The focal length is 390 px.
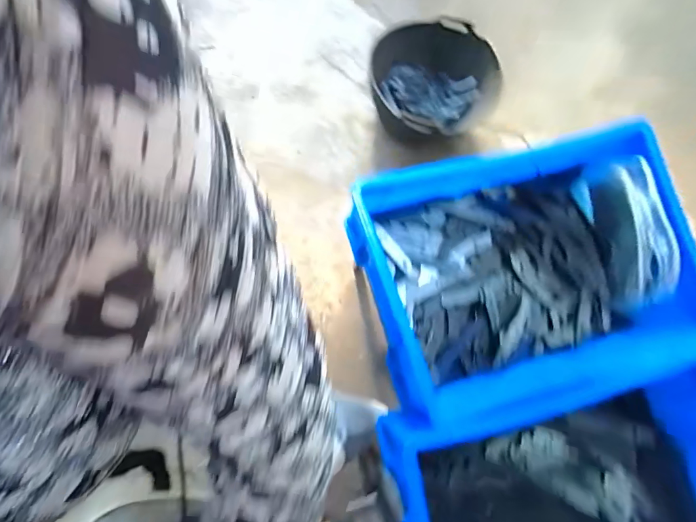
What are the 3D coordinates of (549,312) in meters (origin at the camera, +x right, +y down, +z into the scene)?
(0.279, 0.072, 0.568)

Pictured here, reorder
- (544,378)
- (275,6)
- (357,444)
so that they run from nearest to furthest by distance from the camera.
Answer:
(544,378), (357,444), (275,6)

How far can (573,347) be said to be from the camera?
22.23 inches

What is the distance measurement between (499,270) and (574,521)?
0.314 metres

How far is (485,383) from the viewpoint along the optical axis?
1.720 ft

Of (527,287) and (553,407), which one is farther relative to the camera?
(527,287)

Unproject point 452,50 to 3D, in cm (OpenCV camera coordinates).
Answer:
(33.6, -68.7, 129.5)

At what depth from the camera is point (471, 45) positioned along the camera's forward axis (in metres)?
1.269

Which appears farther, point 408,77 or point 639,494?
point 408,77

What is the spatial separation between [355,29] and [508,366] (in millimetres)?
1341

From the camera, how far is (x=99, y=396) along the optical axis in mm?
162

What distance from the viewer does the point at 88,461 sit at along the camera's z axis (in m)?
0.169

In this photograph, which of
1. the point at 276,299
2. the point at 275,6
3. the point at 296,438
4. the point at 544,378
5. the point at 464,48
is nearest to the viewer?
the point at 276,299

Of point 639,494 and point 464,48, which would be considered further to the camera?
point 464,48

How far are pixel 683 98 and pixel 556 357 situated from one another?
158.4 cm

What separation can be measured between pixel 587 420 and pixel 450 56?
1173 mm

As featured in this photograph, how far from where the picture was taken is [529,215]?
1.890ft

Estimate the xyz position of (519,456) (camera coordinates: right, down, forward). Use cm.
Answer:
(21.0, 24.2, 50.1)

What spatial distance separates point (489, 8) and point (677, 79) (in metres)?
0.755

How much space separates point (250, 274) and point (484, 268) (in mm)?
473

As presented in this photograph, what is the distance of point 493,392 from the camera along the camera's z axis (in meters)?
0.501

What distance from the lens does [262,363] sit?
15.3 centimetres

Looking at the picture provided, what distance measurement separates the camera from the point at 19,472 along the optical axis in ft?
0.459
